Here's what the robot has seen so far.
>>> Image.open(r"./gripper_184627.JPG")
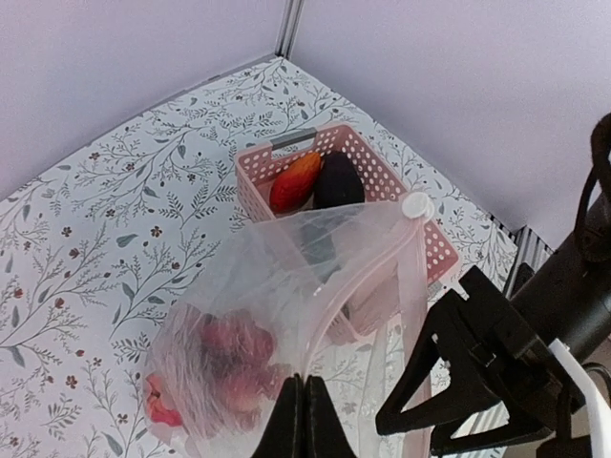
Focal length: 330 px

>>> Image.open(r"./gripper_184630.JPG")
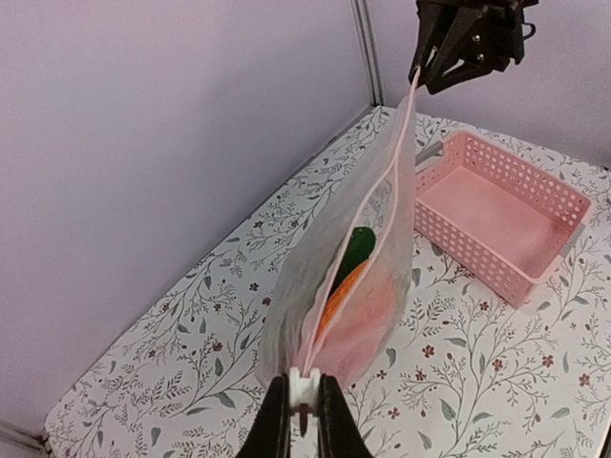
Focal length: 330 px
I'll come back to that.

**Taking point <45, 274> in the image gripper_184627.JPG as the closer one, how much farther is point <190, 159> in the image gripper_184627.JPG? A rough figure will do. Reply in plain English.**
Around 6 inches, I think.

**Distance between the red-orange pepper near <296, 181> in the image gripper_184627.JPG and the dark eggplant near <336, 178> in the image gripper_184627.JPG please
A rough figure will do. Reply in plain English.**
My estimate is 2 inches.

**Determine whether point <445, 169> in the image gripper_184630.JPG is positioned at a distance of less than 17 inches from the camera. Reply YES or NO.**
NO

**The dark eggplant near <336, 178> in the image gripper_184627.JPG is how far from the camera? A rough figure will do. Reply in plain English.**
Looks like 19 inches.

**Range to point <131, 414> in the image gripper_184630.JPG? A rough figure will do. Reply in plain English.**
The camera is 16 inches from point <131, 414> in the image gripper_184630.JPG.

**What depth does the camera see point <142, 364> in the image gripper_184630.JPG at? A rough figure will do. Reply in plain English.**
Roughly 18 inches.

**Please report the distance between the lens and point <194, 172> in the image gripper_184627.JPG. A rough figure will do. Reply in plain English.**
Roughly 19 inches from the viewpoint.

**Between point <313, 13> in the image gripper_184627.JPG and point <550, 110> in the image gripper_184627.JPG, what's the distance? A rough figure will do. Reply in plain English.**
My estimate is 22 inches.

